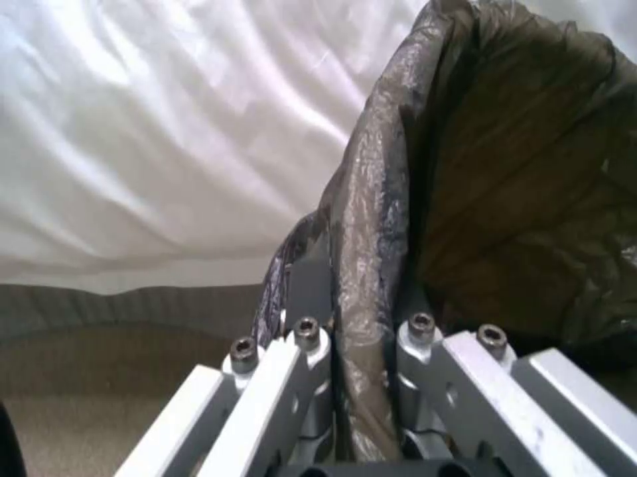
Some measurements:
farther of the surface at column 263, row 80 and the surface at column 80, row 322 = the surface at column 80, row 322
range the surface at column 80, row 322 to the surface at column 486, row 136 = 731 millimeters
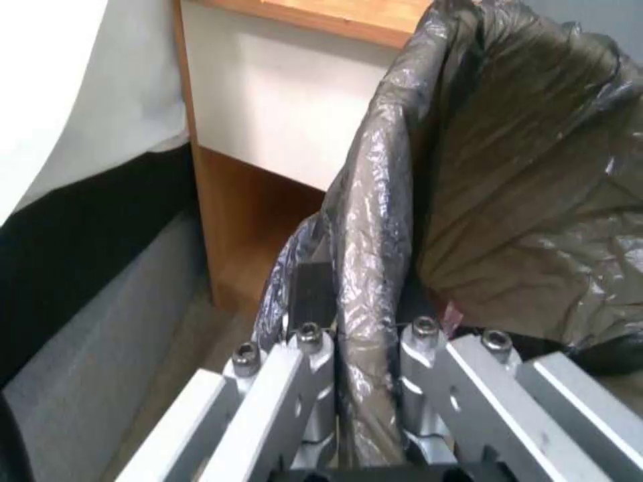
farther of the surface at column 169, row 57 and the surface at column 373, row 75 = the surface at column 169, row 57
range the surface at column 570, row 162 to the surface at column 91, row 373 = 516 millimeters
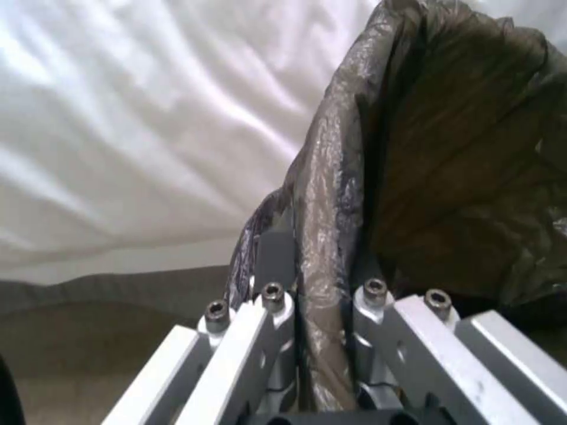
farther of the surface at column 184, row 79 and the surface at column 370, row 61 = the surface at column 184, row 79
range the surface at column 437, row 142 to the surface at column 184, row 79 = 205 millimeters
